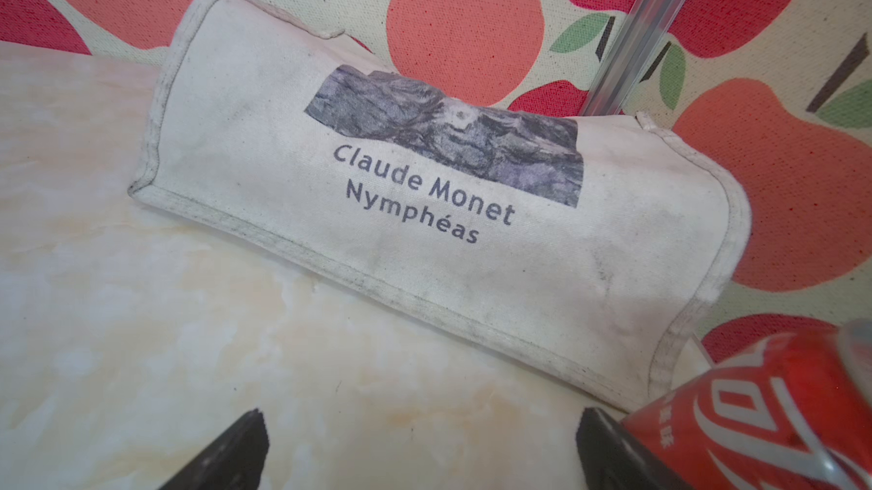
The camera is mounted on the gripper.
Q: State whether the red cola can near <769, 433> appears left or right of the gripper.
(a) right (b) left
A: (a) right
